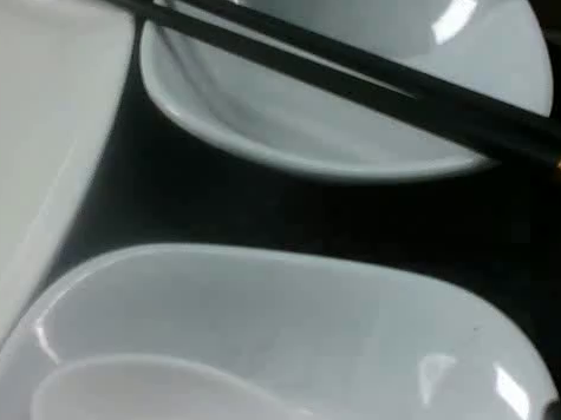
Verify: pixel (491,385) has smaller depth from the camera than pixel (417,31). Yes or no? yes
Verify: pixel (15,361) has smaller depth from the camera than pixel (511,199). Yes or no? yes
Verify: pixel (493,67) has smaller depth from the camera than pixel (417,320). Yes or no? no
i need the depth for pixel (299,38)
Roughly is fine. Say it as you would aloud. three hundred thirty-four millimetres
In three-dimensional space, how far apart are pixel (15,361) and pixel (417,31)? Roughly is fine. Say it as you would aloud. one hundred ninety-five millimetres
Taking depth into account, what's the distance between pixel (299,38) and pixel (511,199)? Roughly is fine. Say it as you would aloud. eighty-five millimetres
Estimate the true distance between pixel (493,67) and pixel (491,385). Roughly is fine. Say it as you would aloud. one hundred thirty-six millimetres
